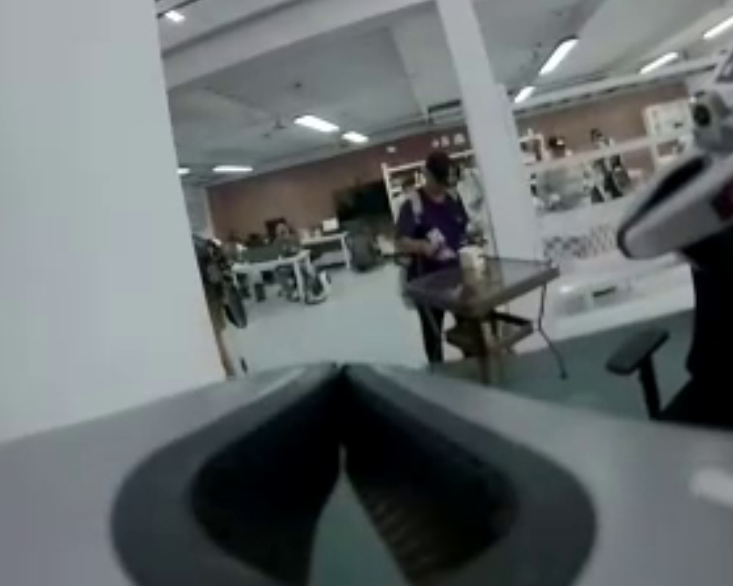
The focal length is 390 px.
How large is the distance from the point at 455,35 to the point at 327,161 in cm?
387.0

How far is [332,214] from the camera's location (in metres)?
5.986

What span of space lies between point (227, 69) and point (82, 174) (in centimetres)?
249.0

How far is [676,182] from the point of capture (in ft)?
0.845

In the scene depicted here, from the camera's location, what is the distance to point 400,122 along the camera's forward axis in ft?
17.646

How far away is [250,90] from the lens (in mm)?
3796

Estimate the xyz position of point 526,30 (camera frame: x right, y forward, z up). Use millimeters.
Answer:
(1846, 3542, 2732)

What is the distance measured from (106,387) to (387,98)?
4914 mm

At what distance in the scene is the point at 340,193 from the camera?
19.315ft

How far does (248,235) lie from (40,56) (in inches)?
238.78

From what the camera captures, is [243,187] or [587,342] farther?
[243,187]

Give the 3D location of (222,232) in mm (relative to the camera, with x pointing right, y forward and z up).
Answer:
(-2426, 6377, 941)

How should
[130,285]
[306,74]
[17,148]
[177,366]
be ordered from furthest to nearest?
[306,74] > [177,366] > [130,285] > [17,148]

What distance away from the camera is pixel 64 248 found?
1.705 ft

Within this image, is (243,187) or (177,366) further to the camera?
(243,187)

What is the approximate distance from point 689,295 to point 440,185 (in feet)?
7.028

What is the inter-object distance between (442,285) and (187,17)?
105.14 inches

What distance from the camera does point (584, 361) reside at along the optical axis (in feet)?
7.871

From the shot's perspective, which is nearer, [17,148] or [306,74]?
[17,148]

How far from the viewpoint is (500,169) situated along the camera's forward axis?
2.319 meters

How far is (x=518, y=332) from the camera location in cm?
218.7

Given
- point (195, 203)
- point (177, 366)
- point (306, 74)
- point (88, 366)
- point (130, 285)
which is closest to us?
point (88, 366)

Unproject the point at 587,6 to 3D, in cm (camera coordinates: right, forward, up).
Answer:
(226.7, 294.2, 260.4)
